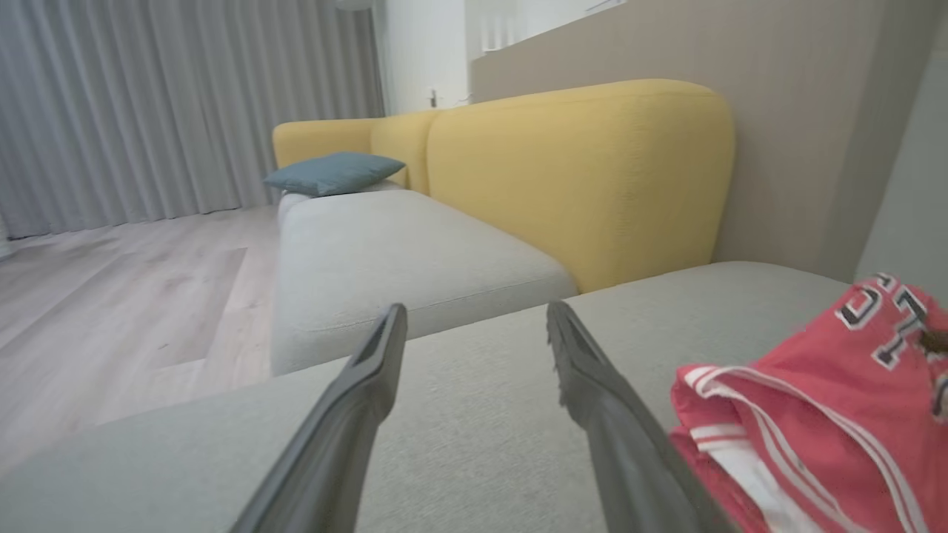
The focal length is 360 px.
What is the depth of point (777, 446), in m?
0.21
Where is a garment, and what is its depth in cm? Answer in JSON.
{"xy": [814, 414], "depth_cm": 21.5}
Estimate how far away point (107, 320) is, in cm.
128.9
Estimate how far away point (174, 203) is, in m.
2.95
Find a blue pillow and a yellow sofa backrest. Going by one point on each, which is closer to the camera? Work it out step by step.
Blue pillow: pixel (332, 172), depth ~ 154.5 cm
Yellow sofa backrest: pixel (585, 178), depth ~ 70.3 cm
Compare the depths: 70.3 < 154.5
Closer: yellow sofa backrest
